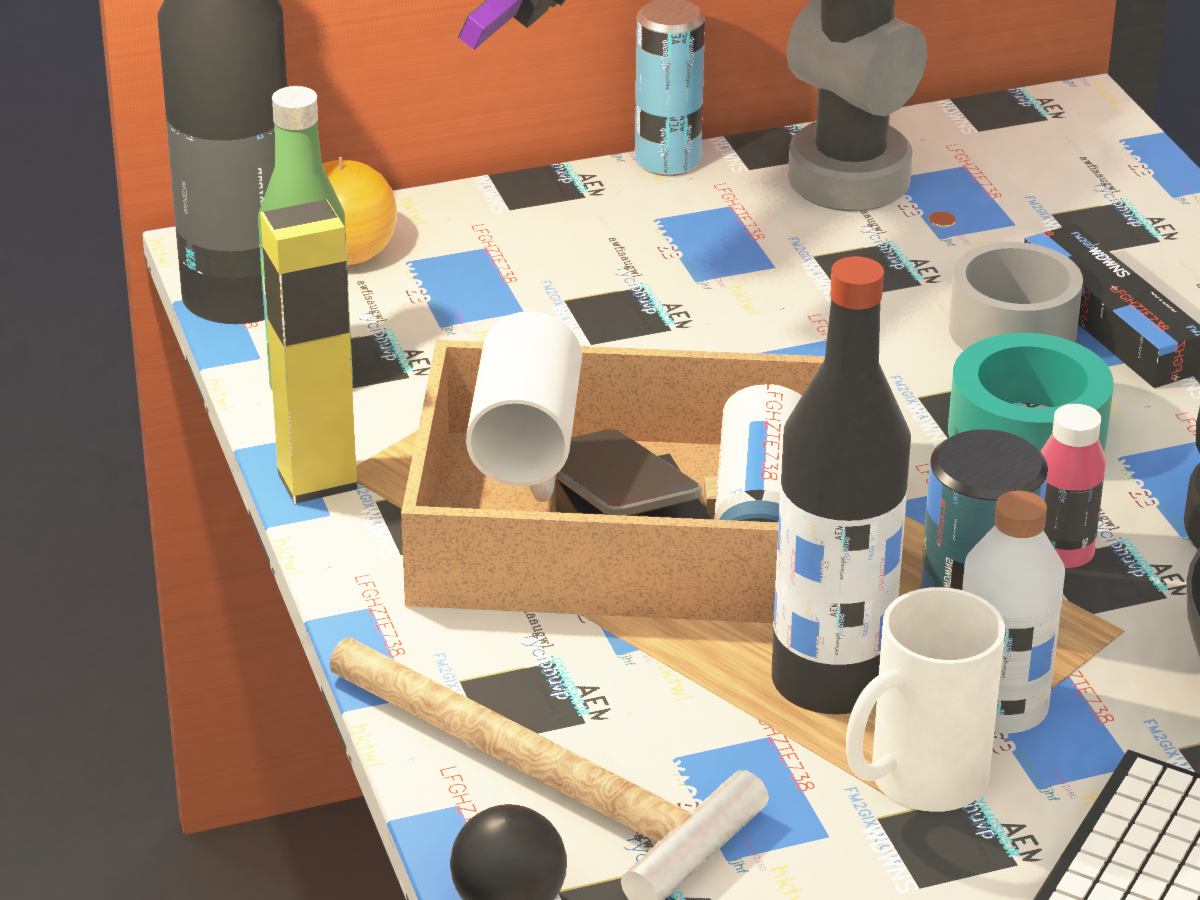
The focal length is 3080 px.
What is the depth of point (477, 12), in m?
2.01
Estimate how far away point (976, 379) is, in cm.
212.7
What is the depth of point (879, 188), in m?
2.39
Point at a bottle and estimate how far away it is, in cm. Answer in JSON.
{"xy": [1023, 604], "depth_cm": 183.6}
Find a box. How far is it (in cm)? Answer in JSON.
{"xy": [310, 349], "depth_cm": 201.9}
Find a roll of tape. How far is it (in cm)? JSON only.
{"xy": [1026, 380], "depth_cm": 217.8}
